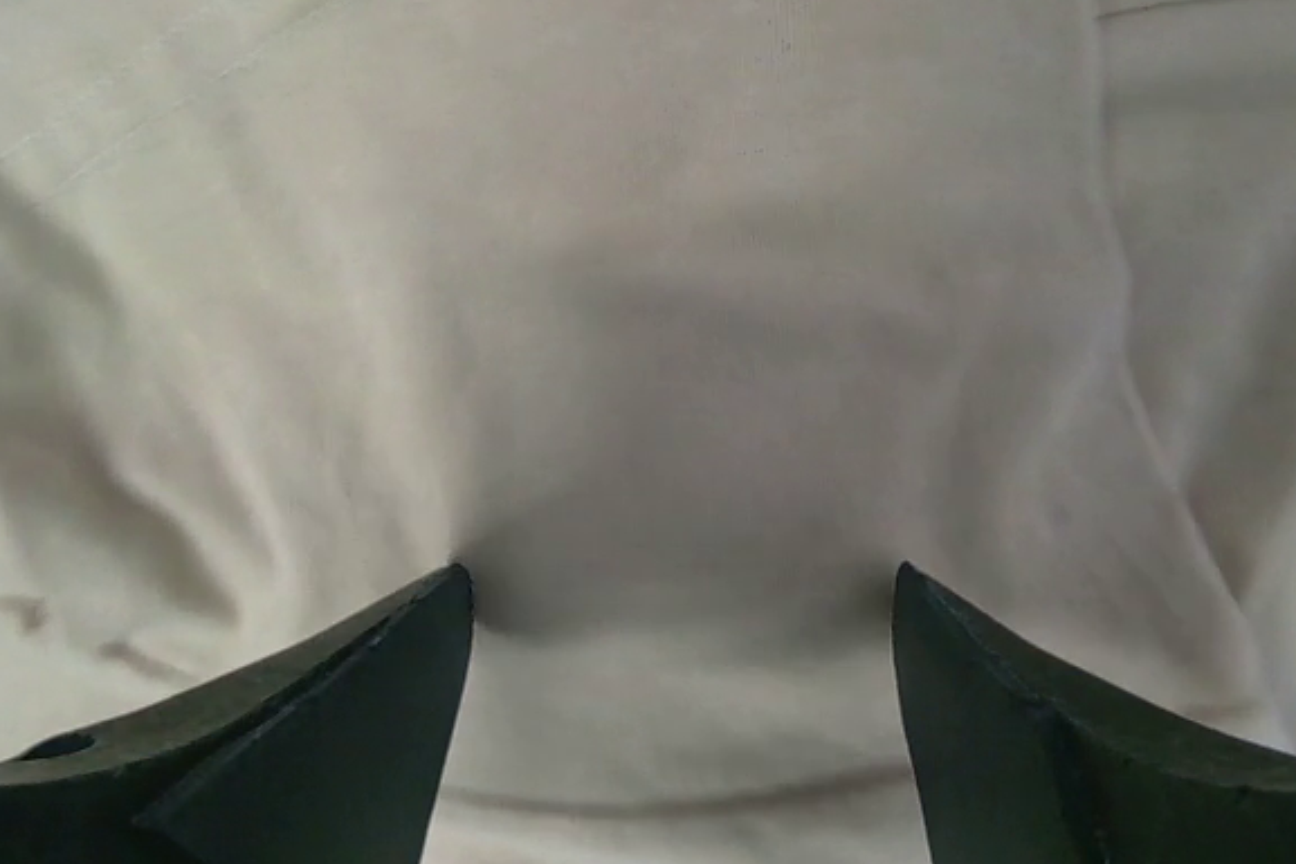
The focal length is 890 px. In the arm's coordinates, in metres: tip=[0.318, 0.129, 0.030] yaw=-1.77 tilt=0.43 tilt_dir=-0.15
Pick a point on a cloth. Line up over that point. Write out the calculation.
Cloth: pixel (679, 290)
Spot straight below the gripper: (683, 547)
Error right in the image ≈ 0.000 m
Error up in the image ≈ 0.048 m
Image right, in the arm's axes = (cos(yaw), sin(yaw)) = (cos(-1.77), sin(-1.77)) = (-0.198, -0.980)
Image up, in the arm's axes = (-sin(yaw), cos(yaw)) = (0.980, -0.198)
Move = error right × image right + error up × image up = 0.000 × (-0.198, -0.980) + 0.048 × (0.980, -0.198) = (0.047, -0.010) m
New position = tip + move = (0.318, 0.129) + (0.047, -0.010) = (0.365, 0.119) m
Length of the move = √(0.047² + (-0.010)²) = 0.048 m
Already lined up (within 0.02 m)? 0.048 ≥ 0.02, so no
